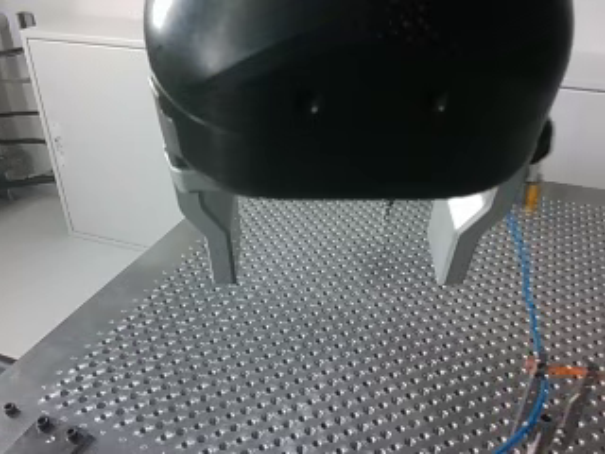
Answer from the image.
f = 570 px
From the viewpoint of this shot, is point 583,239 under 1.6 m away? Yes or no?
Yes
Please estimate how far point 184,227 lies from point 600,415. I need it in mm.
526 mm
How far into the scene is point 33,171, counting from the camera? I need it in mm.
2315 mm
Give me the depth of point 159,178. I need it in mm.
1793 mm
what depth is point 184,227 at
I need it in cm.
77.5 cm
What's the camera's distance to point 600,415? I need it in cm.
49.6 cm
